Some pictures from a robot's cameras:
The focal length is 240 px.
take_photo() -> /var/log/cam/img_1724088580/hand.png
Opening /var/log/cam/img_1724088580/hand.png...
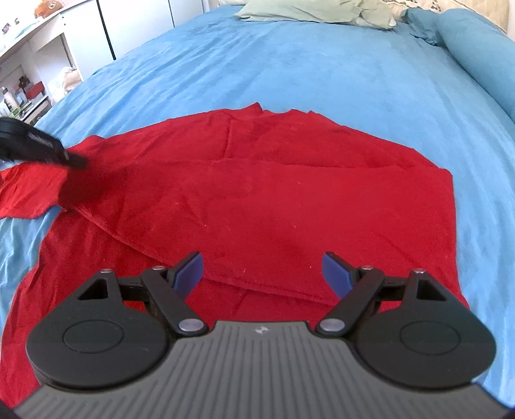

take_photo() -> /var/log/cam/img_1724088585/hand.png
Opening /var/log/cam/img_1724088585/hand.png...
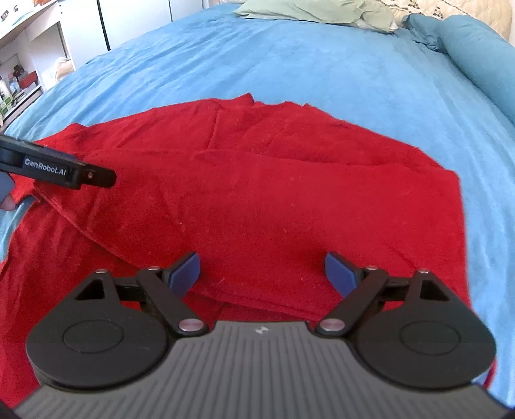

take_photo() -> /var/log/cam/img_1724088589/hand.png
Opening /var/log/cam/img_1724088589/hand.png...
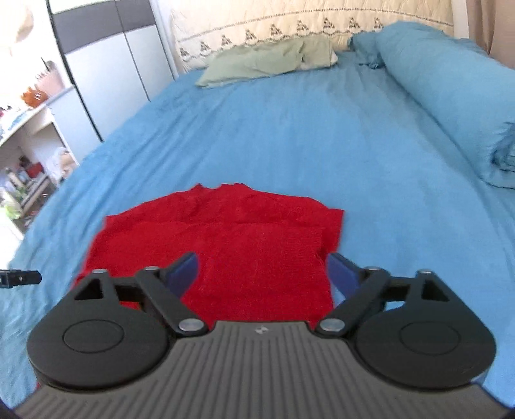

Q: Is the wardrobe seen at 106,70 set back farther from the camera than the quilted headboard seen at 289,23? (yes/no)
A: No.
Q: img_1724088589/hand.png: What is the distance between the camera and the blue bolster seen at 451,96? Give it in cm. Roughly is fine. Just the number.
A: 34
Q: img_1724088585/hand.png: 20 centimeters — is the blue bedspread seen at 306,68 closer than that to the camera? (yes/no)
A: No.
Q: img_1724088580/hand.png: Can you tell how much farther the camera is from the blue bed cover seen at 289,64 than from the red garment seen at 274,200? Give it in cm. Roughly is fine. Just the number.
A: 20
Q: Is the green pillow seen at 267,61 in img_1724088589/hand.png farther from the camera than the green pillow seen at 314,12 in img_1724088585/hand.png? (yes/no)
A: Yes.
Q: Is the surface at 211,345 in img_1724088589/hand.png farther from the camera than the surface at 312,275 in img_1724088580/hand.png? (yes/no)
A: No.
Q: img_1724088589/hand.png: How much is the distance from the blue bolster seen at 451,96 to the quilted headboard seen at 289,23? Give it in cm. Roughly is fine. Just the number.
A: 106
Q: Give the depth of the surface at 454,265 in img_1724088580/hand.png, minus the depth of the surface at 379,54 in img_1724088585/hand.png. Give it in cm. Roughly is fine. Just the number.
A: -28
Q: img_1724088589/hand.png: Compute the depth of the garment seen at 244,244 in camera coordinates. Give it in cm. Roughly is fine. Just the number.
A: 32
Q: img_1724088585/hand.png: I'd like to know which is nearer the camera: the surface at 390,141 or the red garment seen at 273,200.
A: red garment seen at 273,200
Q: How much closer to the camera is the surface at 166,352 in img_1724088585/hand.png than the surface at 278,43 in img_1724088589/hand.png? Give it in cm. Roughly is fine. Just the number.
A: 88
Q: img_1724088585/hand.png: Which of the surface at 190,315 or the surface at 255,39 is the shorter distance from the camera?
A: surface at 190,315
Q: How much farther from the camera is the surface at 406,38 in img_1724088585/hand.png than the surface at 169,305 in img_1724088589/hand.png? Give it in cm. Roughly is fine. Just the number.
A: 57
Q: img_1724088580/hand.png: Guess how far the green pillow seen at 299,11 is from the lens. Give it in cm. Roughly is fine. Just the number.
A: 68
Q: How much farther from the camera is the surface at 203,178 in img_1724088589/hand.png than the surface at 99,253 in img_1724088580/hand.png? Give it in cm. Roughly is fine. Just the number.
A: 28
